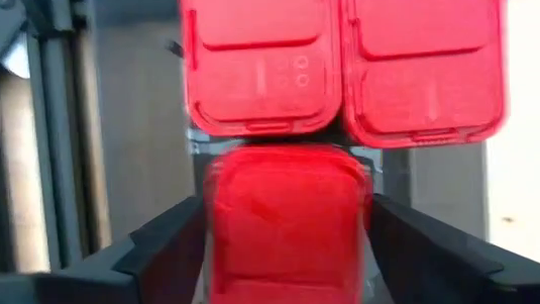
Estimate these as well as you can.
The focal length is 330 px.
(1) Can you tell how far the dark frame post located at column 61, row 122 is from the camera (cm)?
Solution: It's about 16.8 cm away.
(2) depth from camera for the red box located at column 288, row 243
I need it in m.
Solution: About 0.096 m.
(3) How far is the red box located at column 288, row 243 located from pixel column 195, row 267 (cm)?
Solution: approx 2.7 cm
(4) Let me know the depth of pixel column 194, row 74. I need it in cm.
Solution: Around 9.7 cm.
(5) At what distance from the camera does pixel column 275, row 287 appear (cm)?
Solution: Close to 9.8 cm.
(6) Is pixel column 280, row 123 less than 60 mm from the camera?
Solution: no
